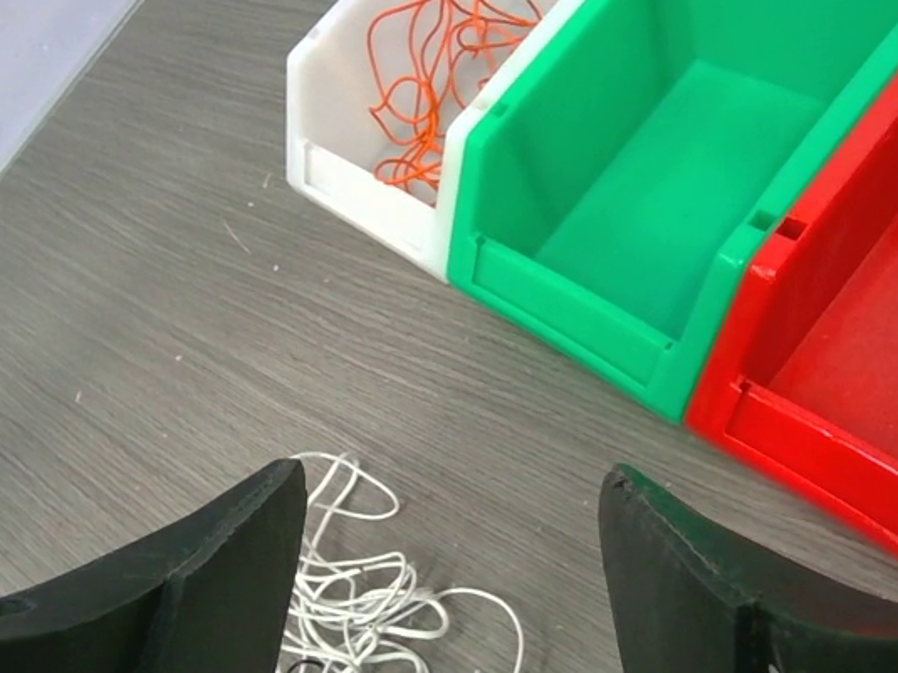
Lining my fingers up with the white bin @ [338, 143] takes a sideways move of 2.3 inches left.
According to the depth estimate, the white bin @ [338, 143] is 14.8 inches from the camera.
